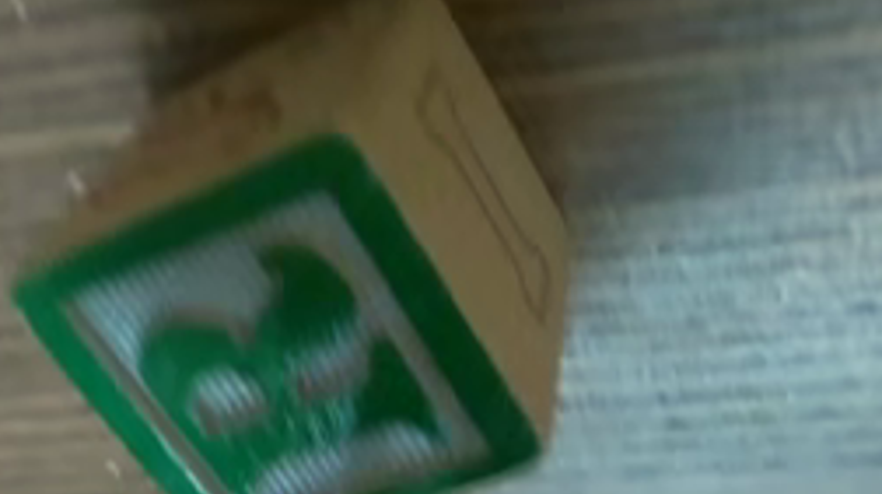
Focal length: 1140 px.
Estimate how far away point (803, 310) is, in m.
0.106
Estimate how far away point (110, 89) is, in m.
0.104
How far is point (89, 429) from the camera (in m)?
0.128
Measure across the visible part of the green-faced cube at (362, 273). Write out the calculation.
Real size ≈ 4.1 cm
Opposite edges: (103, 414), (537, 179)
Size in pixels = √((537 - 103)² + (414 - 179)²) = 494 px
